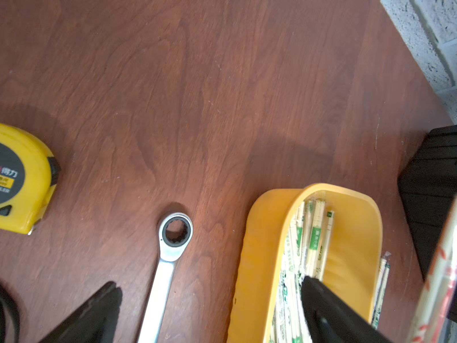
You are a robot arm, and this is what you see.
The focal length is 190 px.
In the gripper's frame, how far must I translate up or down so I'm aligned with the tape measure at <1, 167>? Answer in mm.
up by 43 mm
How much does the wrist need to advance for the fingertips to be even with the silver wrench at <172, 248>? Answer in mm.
60 mm
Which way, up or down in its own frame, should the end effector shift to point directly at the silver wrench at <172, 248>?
down
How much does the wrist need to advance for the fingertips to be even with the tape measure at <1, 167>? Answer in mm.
35 mm
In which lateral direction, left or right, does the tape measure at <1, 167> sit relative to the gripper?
left
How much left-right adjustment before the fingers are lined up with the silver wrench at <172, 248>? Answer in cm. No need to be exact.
left by 4 cm
